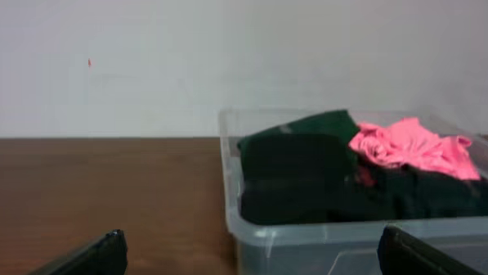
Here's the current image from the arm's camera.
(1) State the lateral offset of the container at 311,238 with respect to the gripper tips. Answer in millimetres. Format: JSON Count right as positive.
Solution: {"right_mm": 48}
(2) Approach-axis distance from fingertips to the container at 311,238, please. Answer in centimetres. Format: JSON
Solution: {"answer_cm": 7.7}
